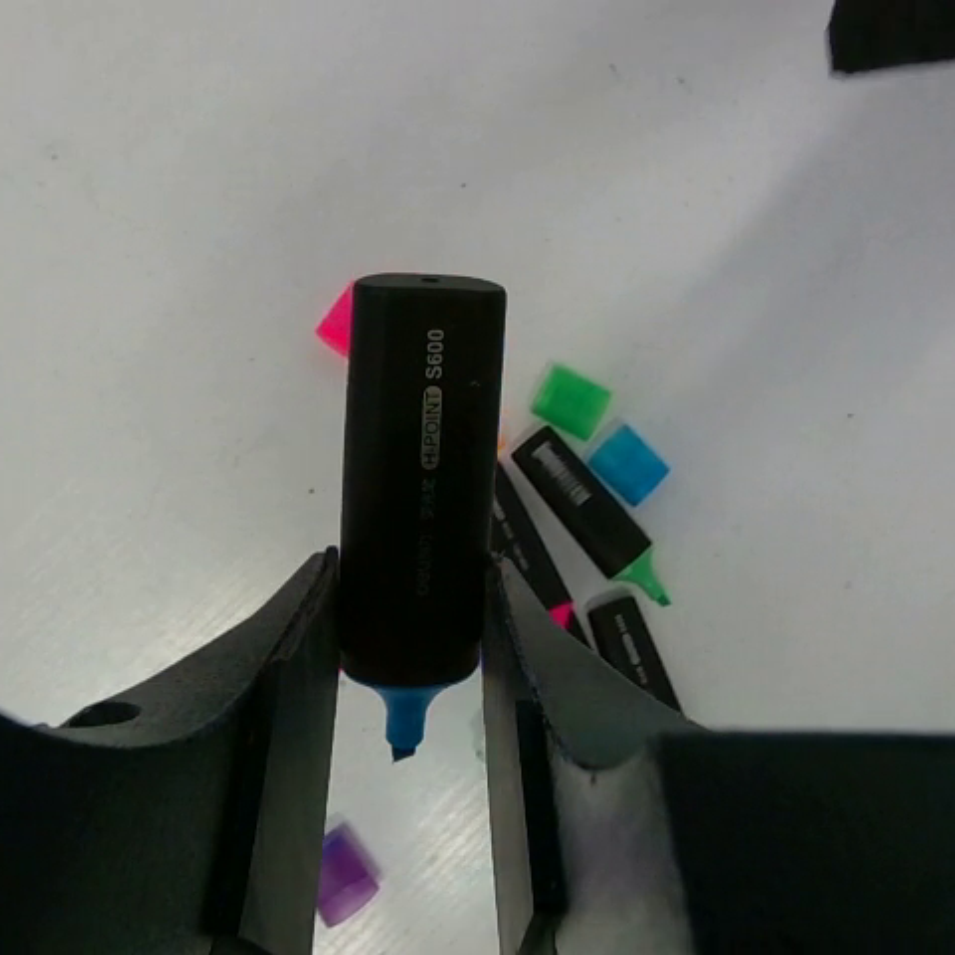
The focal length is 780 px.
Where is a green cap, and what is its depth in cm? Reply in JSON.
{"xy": [572, 398], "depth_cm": 36.6}
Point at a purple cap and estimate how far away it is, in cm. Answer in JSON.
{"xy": [351, 876], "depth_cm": 33.0}
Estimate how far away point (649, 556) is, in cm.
36.2
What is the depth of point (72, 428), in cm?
35.1
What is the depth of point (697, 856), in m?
0.033
